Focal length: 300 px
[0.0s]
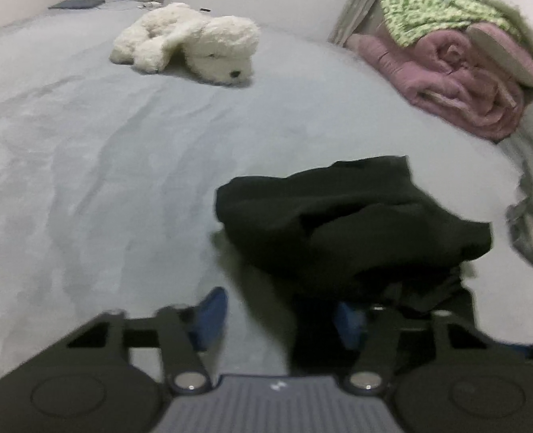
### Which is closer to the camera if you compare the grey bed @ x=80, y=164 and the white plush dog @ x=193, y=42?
the grey bed

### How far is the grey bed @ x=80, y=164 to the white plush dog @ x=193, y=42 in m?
~0.282 metres

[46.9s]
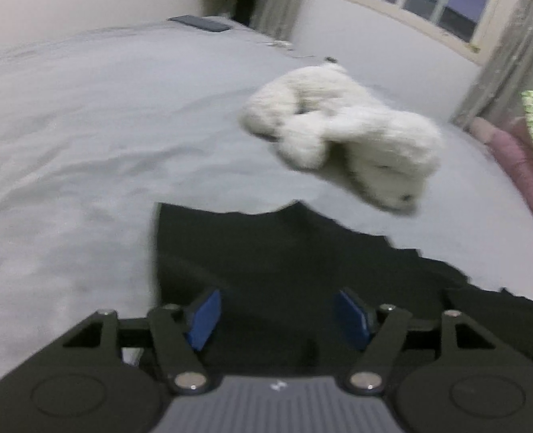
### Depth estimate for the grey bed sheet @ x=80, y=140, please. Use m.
~0.267 metres

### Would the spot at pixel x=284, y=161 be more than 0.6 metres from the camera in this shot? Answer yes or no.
no

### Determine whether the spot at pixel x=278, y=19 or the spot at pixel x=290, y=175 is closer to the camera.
the spot at pixel x=290, y=175

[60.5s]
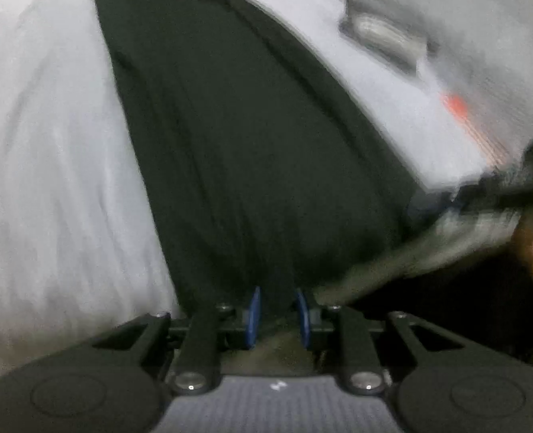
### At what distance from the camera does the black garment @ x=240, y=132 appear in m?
~0.199 metres

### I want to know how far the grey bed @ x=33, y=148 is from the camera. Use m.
~0.123 metres

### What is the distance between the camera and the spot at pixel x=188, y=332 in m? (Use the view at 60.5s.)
~0.086 metres

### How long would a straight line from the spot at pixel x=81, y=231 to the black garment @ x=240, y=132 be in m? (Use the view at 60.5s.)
~0.123 metres

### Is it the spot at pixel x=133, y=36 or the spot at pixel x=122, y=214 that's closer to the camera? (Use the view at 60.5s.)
the spot at pixel x=122, y=214

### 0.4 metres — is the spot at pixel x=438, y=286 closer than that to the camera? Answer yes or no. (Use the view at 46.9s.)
yes

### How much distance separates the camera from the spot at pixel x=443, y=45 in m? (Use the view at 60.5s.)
~0.739 metres

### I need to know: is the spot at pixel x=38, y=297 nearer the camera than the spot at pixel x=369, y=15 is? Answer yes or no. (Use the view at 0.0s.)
yes

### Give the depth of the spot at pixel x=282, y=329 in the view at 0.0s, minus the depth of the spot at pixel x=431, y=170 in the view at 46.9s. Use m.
-0.144 metres

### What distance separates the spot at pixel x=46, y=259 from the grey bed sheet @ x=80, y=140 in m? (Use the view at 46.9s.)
~0.157 metres

